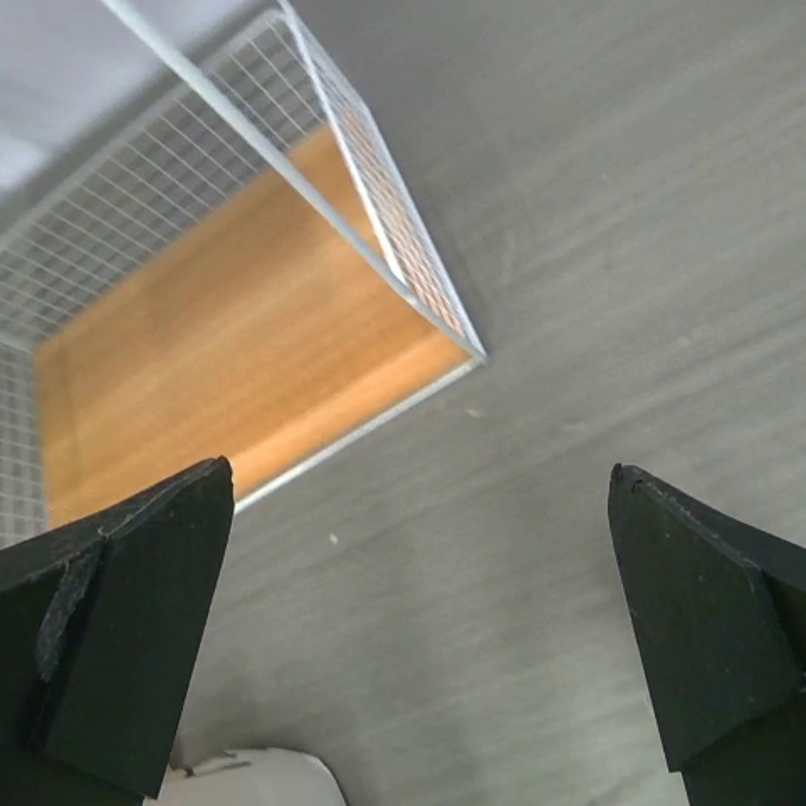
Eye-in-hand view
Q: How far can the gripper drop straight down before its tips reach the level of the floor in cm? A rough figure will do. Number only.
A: 15
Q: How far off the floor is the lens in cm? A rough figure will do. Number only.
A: 28
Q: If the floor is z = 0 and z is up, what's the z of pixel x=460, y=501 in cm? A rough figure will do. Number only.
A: 0
